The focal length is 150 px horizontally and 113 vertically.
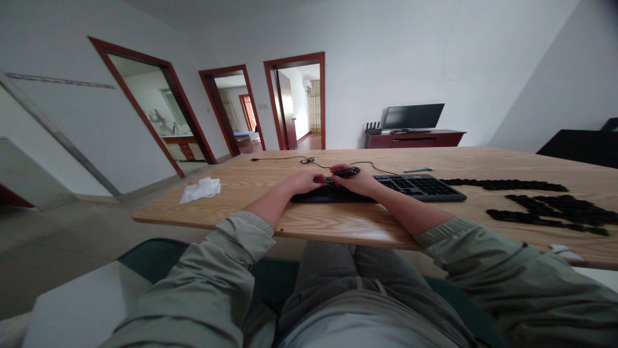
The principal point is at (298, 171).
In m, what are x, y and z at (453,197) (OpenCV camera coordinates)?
(0.373, 0.082, 0.359)

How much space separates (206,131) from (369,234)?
3214 millimetres

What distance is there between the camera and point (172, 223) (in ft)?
1.160

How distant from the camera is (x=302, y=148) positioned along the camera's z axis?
453.1 cm

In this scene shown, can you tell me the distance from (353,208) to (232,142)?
128.62 inches

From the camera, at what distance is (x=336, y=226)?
0.306 metres

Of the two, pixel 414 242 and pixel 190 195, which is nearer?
pixel 414 242

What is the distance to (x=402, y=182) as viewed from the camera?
16.92 inches

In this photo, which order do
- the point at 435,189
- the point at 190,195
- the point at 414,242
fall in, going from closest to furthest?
1. the point at 414,242
2. the point at 435,189
3. the point at 190,195

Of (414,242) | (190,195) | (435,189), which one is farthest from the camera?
(190,195)

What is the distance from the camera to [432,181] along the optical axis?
423 millimetres

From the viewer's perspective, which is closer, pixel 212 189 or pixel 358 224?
pixel 358 224

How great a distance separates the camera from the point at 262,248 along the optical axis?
24.7 cm

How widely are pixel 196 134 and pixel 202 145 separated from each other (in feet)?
0.818

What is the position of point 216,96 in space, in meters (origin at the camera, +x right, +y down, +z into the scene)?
(-1.498, -1.816, 2.703)

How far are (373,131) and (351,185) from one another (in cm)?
239.0

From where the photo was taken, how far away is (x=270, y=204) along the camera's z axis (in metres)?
0.309

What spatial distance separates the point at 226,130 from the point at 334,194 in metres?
3.176

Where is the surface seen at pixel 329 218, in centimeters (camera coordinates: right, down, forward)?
(6.8, 13.4, 32.8)

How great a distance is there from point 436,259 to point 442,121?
2.858m

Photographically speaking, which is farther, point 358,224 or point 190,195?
point 190,195

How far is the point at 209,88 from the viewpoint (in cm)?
254.4

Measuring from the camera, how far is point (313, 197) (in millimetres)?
402
